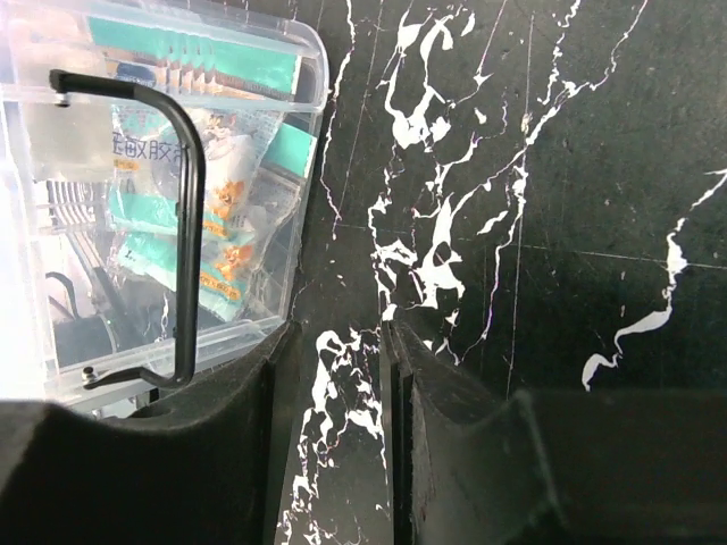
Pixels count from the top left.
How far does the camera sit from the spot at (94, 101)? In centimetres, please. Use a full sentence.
Looking through the camera, the spot at (94, 101) is about 12.3 centimetres away.

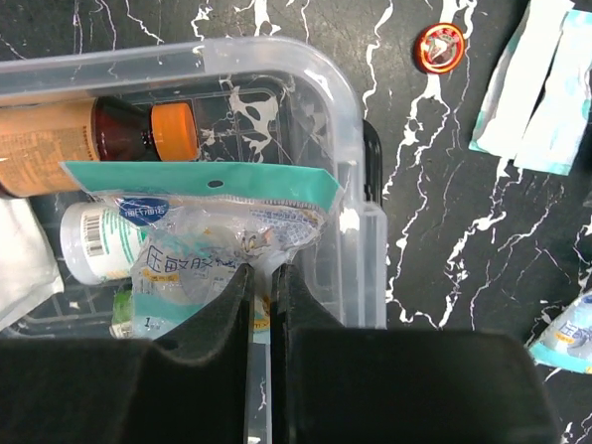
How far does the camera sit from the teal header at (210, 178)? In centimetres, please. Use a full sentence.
Looking through the camera, the teal header at (210, 178) is about 11.7 centimetres away.

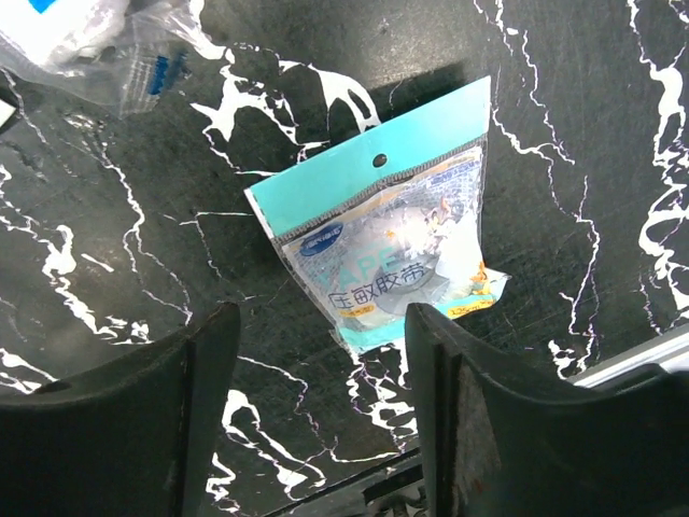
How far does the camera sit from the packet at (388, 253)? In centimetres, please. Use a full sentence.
Looking through the camera, the packet at (388, 253) is about 14.9 centimetres away.

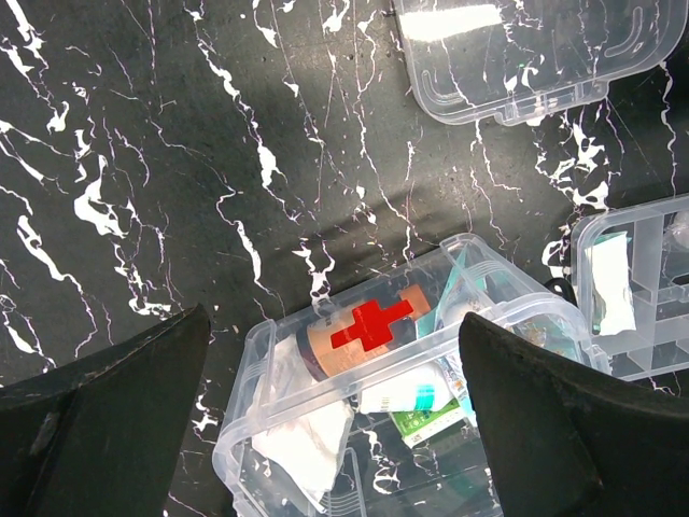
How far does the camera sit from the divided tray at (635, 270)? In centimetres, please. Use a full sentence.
Looking through the camera, the divided tray at (635, 270) is about 34.2 centimetres away.

